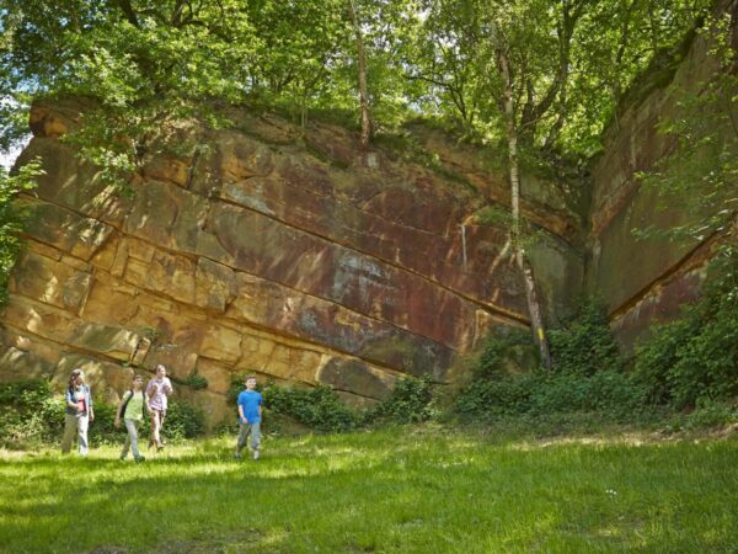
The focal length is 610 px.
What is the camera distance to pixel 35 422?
1603 centimetres

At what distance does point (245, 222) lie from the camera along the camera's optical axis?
62.8 feet

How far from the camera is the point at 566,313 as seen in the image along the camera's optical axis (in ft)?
66.2

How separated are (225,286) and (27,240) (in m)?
6.03

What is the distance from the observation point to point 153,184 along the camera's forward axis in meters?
19.2

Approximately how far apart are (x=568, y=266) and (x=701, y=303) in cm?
757

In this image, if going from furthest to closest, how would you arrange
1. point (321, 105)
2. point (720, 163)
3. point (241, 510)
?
point (321, 105) → point (720, 163) → point (241, 510)

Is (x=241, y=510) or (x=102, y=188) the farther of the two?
(x=102, y=188)

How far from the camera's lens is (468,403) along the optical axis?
17625mm

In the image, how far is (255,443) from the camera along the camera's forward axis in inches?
467

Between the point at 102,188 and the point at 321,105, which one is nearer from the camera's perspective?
the point at 102,188

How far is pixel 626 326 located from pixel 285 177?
37.2ft

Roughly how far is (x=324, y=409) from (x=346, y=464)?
23.5 ft

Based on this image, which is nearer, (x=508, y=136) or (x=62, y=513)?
(x=62, y=513)

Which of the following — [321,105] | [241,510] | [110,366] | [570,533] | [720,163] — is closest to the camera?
[570,533]

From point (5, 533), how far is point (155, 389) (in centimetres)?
720

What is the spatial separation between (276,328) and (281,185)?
4.67 metres

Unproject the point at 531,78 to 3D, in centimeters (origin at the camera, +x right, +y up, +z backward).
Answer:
(539, 657, -2009)

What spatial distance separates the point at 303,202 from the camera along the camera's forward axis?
19.7 metres

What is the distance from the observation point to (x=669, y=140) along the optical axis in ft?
54.2

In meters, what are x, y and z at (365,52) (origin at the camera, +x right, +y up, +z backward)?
(-0.11, 7.96, -21.53)

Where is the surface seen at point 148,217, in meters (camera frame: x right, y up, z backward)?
(-6.83, 1.85, -18.80)

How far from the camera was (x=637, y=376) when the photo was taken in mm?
14664
